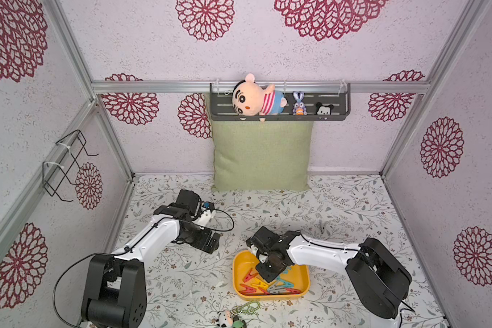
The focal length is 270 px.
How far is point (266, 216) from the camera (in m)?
1.097
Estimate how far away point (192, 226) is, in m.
0.762
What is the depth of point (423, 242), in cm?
103.4
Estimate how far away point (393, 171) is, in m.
1.237
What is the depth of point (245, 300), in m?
0.869
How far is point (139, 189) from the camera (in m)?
1.188
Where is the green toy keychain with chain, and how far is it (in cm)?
(239, 326), 80.8 cm
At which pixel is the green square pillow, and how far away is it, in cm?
(250, 155), 102.7 cm
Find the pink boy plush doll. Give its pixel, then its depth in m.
(250, 99), 0.858 m
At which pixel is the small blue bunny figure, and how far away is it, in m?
(300, 109), 0.918 m
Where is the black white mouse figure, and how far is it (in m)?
(323, 111), 0.935 m
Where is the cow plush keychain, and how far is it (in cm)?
(224, 319), 81.7 cm
